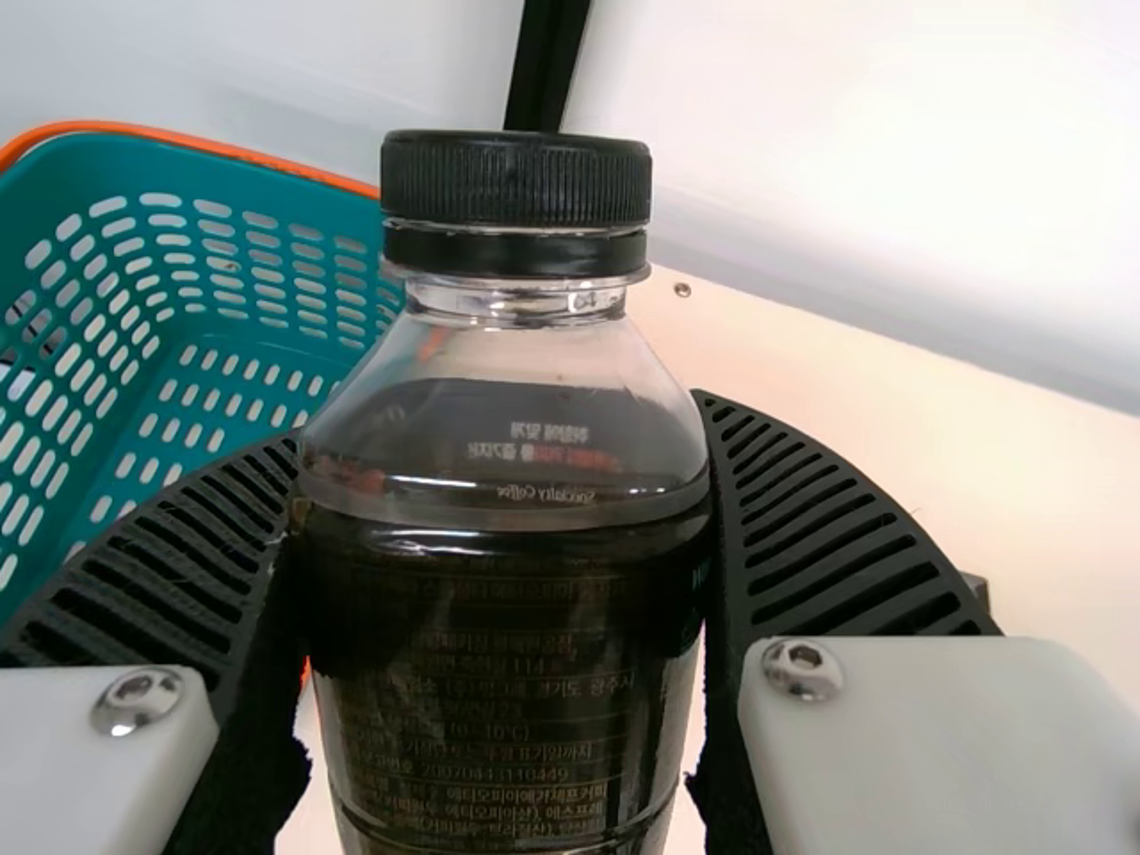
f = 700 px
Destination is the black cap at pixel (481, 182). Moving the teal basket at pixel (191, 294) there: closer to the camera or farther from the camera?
closer

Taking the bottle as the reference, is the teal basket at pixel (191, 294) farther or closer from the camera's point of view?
farther

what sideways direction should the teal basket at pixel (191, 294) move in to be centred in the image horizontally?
right

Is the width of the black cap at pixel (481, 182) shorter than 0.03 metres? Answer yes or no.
yes

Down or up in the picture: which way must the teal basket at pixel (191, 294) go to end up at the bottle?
down

